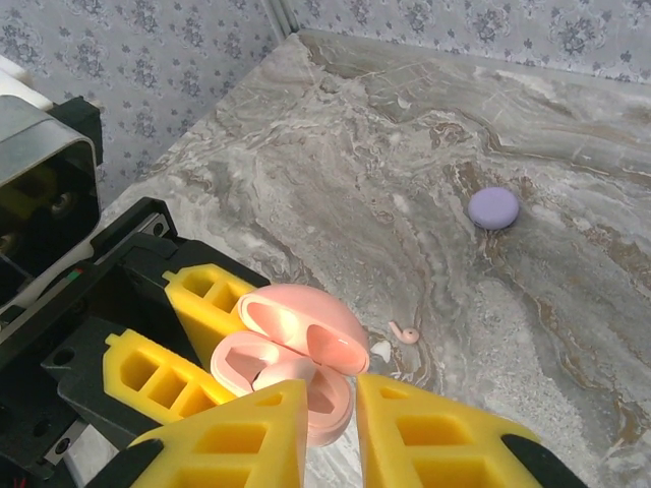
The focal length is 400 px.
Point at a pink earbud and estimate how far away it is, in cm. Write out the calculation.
Location: (301, 368)
Opposite edges: (257, 376), (315, 370)
Apparent span = √((315 - 257)² + (376 - 370)²) = 58 px
Physical span ≈ 1.8 cm
Depth = focal length · physical span / apparent span = 400 · 1.8 / 58 = 12.4 cm
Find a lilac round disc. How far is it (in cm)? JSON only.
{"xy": [493, 207], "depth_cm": 41.3}
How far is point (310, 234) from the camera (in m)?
0.493
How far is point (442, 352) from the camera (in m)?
0.369
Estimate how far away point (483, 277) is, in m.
0.395
